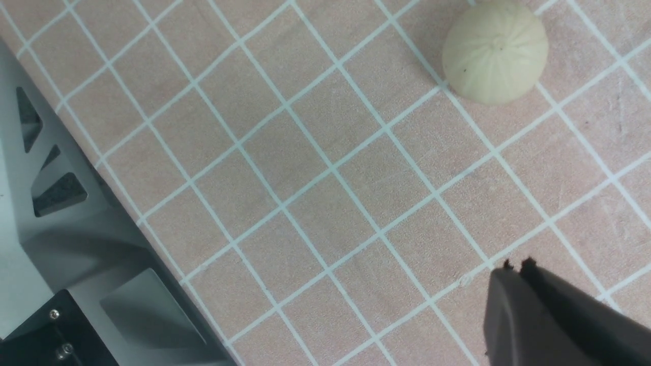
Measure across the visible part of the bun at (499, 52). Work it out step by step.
True span ≈ 5.2 cm
Edges: (441, 52), (548, 52)
Span in pixels = 548 − 441 = 107 px
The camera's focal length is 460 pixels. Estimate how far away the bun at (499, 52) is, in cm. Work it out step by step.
Distance = focal length × true span ÷ span in pixels = 460 × 5.2 ÷ 107 = 22.4 cm
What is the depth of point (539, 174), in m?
0.26
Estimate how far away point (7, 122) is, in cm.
39.2
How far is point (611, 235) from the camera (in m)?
0.25
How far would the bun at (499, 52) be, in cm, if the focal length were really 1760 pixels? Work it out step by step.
Distance = focal length × true span ÷ span in pixels = 1760 × 5.2 ÷ 107 = 85.5 cm
